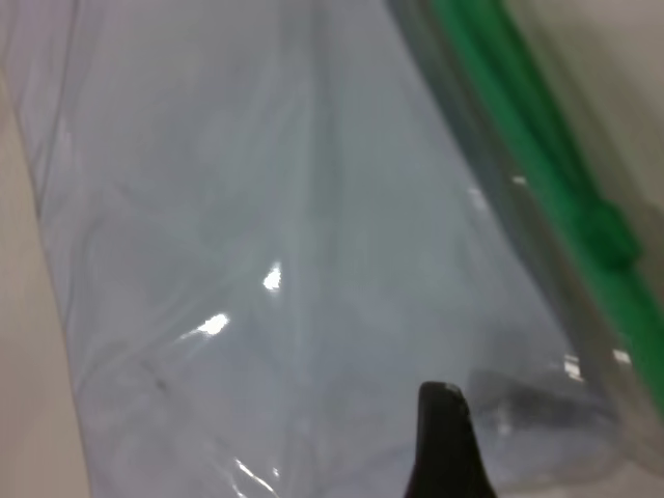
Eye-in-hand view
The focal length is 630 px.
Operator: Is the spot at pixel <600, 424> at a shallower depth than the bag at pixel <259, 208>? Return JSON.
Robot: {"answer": true}
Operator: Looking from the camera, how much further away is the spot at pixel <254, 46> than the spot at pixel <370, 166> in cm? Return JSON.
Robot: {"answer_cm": 3.1}
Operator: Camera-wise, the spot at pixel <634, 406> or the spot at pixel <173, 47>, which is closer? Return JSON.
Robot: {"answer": "spot at pixel <634, 406>"}
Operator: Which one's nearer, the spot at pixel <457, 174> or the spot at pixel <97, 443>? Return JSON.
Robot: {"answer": "spot at pixel <457, 174>"}
